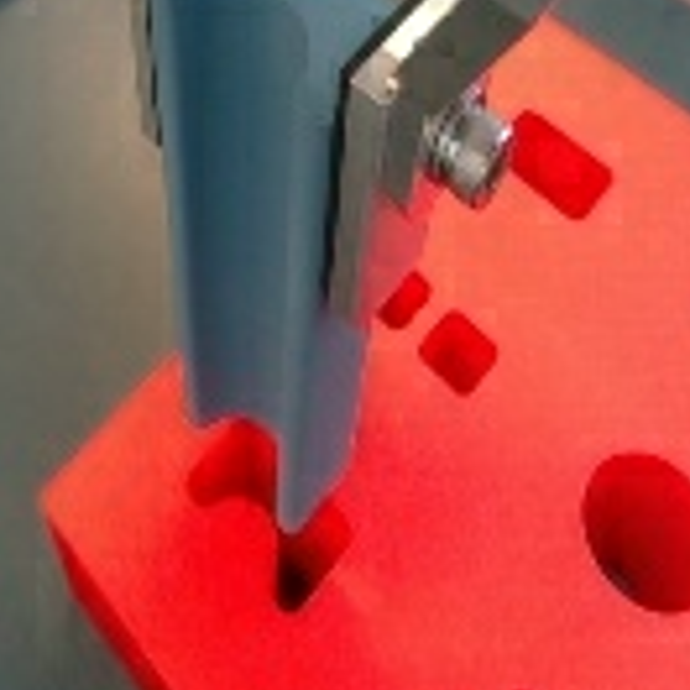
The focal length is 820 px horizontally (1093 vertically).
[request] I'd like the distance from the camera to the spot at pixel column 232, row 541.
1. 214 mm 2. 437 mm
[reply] 1
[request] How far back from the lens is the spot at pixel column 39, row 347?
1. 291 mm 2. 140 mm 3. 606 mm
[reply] 1
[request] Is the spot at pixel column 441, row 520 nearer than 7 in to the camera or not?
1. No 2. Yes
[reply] 1
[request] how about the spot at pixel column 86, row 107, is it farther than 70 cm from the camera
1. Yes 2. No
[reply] 2
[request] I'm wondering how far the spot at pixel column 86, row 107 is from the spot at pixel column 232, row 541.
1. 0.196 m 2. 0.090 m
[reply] 1
